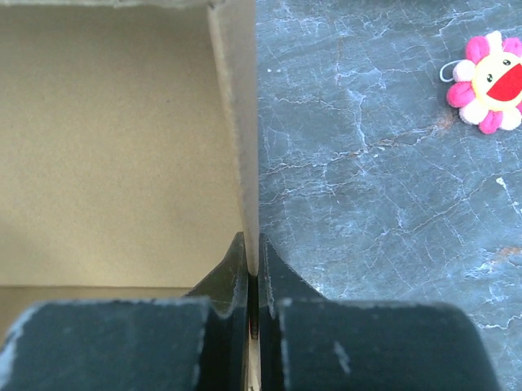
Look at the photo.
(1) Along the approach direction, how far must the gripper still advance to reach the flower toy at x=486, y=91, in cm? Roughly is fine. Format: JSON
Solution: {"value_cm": 11}
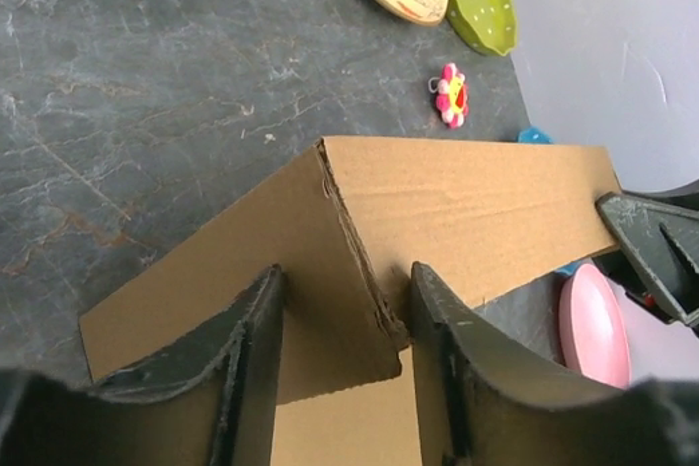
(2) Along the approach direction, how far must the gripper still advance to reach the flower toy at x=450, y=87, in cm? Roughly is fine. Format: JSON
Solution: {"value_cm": 36}
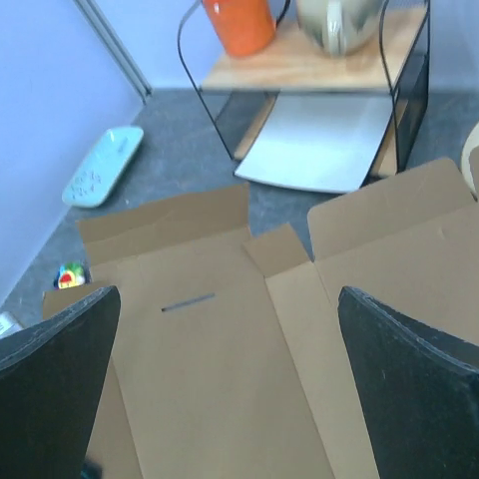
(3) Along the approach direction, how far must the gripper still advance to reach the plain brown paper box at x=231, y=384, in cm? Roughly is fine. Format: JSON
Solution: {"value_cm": 7}
